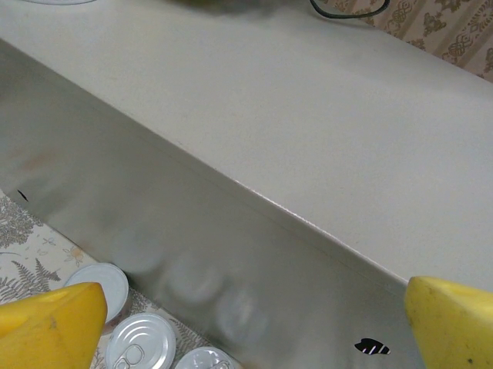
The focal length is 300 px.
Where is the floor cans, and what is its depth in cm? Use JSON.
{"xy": [140, 341], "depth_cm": 33.2}
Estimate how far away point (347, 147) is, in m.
0.155
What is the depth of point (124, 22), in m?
0.179
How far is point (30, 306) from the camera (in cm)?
7.6
